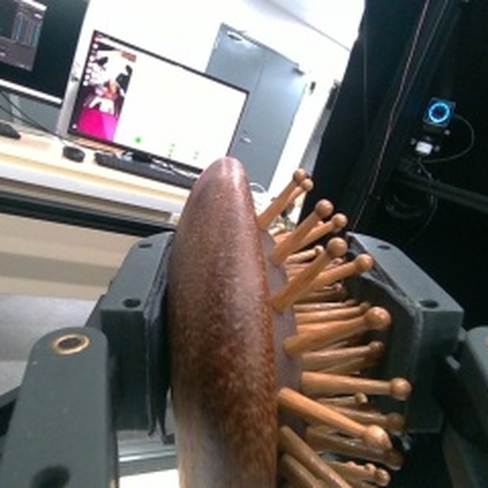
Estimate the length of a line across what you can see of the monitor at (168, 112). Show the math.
Actual span ~ 58.6 cm
Opposite edges: (83, 82), (232, 135)
Apparent span = sqrt((232 - 83)**2 + (135 - 82)**2) = 158 px
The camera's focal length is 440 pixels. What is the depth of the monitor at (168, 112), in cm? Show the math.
Distance = focal length * actual span / apparent span = 440 * 58.6 / 158 = 163.2 cm
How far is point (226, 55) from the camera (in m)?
4.523
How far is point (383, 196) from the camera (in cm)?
134.8
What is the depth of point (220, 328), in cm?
7.4
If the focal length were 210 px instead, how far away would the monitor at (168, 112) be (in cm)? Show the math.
Distance = focal length * actual span / apparent span = 210 * 58.6 / 158 = 77.9 cm
